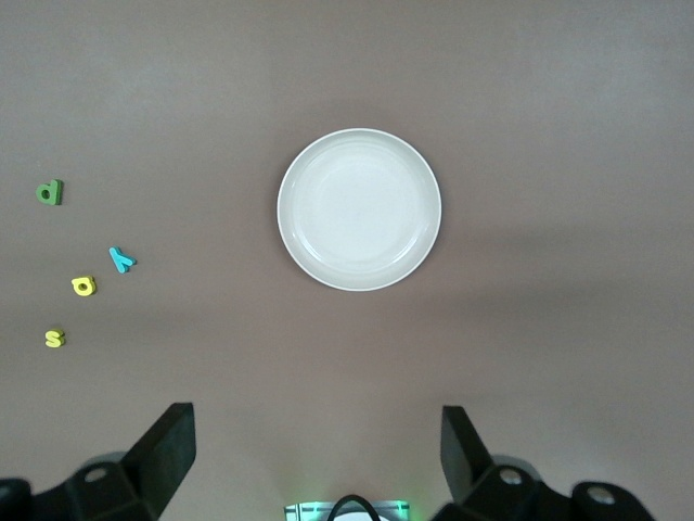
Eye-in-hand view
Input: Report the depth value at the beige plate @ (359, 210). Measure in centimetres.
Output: 52.6 cm.
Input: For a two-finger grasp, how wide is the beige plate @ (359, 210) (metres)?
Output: 0.200 m.
